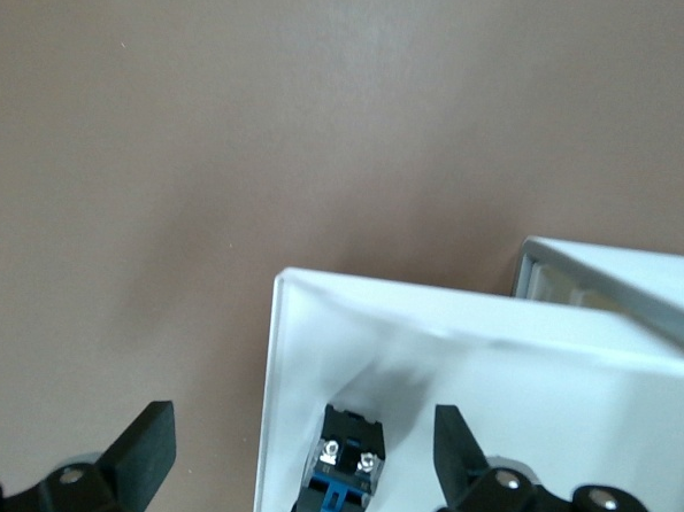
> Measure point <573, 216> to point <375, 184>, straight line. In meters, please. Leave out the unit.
0.149
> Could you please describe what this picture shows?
Two black gripper fingers are open above a brownish surface and a white tray holding a small black and blue part with metal screws, with part of another pale container at the right.
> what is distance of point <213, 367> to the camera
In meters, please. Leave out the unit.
0.372
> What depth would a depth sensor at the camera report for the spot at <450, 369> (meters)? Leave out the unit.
0.191
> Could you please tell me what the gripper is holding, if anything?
Nothing, it appears empty
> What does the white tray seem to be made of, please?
Smooth white plastic
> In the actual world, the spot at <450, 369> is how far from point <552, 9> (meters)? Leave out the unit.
0.262
